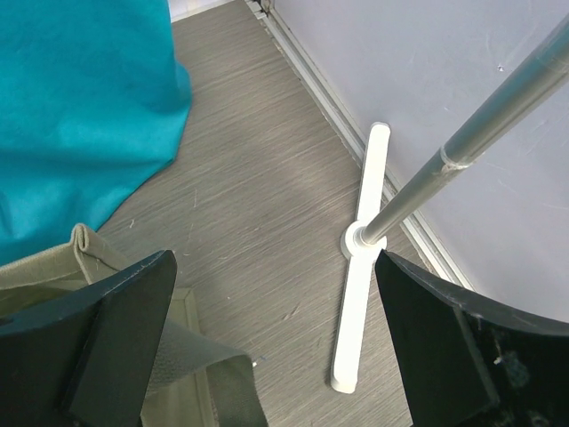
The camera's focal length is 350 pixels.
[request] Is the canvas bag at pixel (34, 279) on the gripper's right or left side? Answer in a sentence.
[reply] It's left for the canvas bag at pixel (34, 279).
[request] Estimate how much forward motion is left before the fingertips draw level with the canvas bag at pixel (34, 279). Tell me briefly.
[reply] The canvas bag at pixel (34, 279): 0.013 m.
